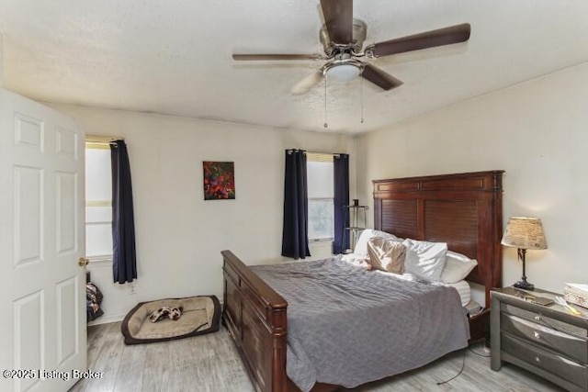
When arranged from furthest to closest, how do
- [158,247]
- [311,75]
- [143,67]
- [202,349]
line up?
[158,247] > [202,349] > [143,67] > [311,75]

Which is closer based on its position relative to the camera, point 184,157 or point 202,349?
point 202,349

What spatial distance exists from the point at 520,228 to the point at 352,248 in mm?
2706

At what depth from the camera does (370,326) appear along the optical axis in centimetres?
214

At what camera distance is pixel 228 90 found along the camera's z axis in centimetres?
288

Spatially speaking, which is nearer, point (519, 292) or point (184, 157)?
point (519, 292)

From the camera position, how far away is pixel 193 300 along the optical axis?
3.68 metres

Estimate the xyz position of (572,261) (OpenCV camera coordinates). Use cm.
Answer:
(230, 54, 238)

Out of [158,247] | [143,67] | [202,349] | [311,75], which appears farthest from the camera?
[158,247]

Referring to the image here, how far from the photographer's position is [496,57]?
2234 mm

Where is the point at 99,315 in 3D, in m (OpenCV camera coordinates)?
(-2.25, 1.39, 3.34)

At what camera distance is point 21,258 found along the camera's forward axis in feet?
5.98

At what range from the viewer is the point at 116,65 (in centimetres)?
232

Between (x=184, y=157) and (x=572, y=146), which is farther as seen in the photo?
(x=184, y=157)

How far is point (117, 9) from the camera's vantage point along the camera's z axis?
1.64 meters

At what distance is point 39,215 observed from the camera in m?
1.97

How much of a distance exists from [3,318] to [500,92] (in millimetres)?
4310

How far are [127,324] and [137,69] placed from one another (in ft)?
8.30

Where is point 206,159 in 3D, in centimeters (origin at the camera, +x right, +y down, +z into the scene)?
(-121, -51, 397)

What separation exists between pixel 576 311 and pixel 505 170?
1342mm

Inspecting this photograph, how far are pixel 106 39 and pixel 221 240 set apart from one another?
2716 millimetres

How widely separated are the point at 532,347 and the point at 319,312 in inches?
67.8

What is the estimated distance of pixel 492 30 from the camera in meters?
1.88
